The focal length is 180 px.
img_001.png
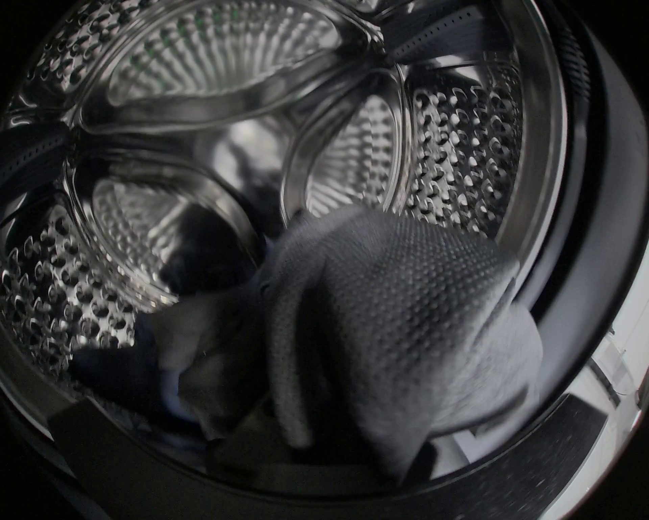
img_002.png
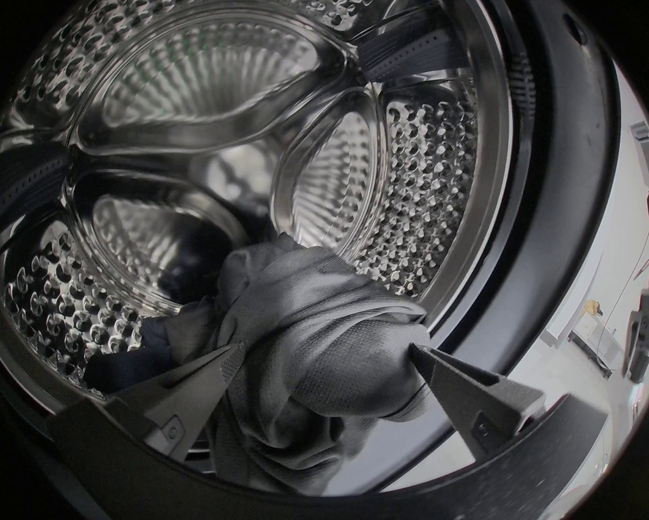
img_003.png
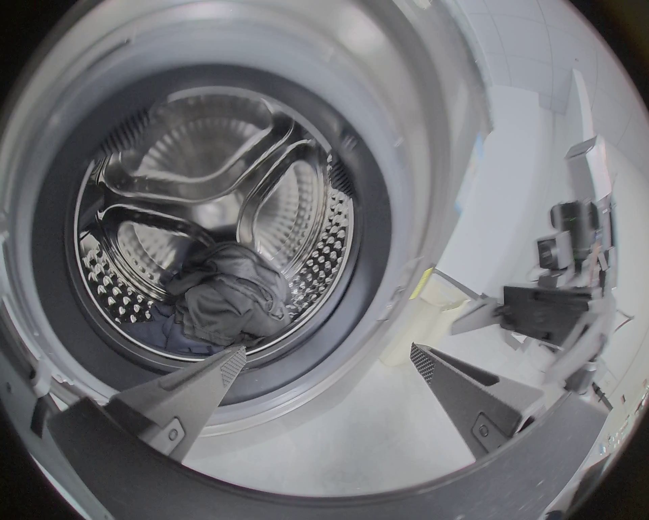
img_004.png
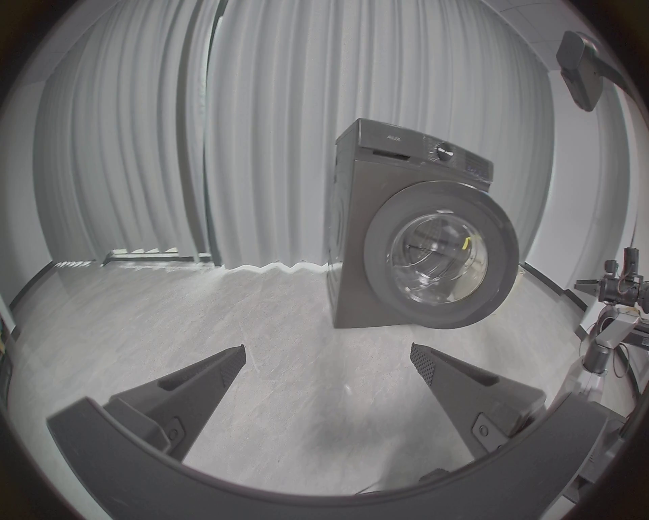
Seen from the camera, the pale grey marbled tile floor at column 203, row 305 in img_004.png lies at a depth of 85.7 cm.
